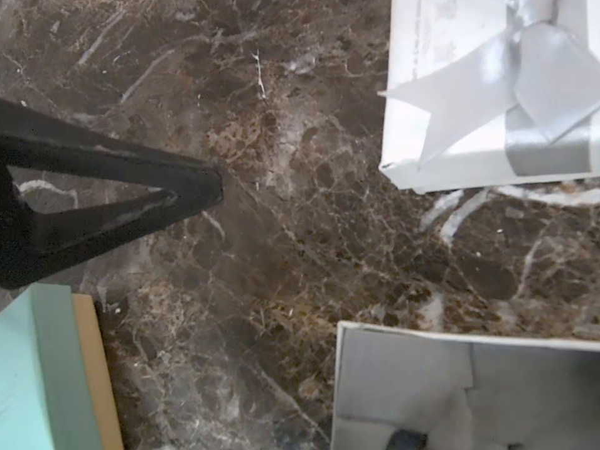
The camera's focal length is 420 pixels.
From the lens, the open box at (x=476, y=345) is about 98 millimeters away.
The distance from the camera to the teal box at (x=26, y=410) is 194 millimeters.
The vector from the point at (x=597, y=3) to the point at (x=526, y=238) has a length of 64 millimeters.
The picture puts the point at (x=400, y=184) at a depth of 132 millimeters.
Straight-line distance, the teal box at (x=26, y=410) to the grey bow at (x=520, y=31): 219 millimeters.
